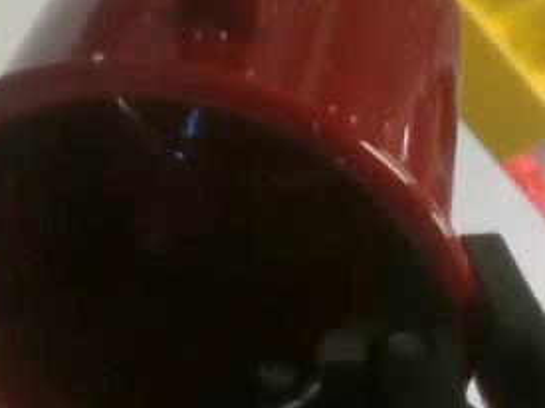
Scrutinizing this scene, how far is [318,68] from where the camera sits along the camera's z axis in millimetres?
152

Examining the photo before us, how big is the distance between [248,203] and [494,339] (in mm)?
81

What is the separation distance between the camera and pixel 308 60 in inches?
6.01

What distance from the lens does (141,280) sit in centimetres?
22.4

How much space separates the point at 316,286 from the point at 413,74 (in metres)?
0.063

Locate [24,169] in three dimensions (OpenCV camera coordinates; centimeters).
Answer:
(-4.2, -0.6, 20.4)

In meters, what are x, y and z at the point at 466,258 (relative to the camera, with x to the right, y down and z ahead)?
(0.026, 0.007, 0.163)

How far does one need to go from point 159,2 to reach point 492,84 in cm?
73.5

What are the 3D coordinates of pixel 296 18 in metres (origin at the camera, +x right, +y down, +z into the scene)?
(0.003, -0.025, 0.158)

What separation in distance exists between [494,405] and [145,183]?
0.093 m

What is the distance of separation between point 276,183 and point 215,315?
0.089 ft

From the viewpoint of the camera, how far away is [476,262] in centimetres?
16.9

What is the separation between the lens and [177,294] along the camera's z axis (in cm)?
22.5

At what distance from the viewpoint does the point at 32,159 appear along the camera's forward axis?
8.10 inches

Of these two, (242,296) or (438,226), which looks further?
(242,296)

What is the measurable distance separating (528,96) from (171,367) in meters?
0.687

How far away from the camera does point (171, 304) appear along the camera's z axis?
22.4cm

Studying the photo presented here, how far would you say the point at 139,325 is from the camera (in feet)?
0.719

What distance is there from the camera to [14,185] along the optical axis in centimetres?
20.2
